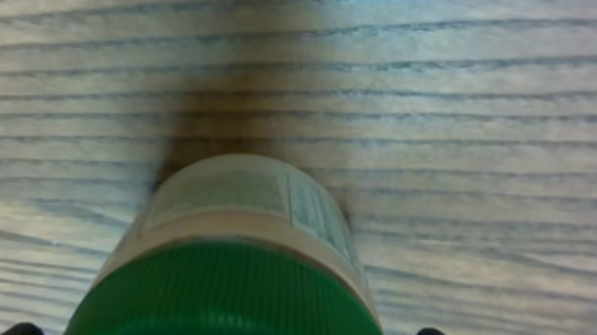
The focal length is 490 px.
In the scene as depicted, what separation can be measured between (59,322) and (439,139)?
14.1 cm

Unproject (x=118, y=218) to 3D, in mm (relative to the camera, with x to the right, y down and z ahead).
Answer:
(-58, 16, 153)

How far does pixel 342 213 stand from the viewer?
155 millimetres

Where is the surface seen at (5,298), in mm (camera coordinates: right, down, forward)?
(-103, 46, 160)

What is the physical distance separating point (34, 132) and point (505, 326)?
164mm

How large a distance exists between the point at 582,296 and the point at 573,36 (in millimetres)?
81

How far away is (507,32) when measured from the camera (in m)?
0.141

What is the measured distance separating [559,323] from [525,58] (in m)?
0.088

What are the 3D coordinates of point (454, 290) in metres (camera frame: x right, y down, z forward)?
(0.049, 0.040, 0.165)

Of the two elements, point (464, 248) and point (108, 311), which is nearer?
point (108, 311)

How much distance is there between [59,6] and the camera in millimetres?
133

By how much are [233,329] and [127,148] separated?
0.318ft

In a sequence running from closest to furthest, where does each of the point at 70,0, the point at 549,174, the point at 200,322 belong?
1. the point at 200,322
2. the point at 70,0
3. the point at 549,174

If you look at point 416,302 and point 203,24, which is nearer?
point 203,24

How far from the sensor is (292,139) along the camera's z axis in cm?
14.7

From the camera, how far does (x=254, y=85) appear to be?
0.142m

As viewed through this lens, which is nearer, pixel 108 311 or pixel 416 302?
pixel 108 311

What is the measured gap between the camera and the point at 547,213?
0.518ft

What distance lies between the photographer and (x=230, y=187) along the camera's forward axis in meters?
0.114

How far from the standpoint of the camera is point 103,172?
0.148 meters

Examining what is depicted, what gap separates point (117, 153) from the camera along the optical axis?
0.146 meters

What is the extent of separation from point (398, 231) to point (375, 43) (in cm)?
5.8

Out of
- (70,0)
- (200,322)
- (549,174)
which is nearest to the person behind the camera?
(200,322)
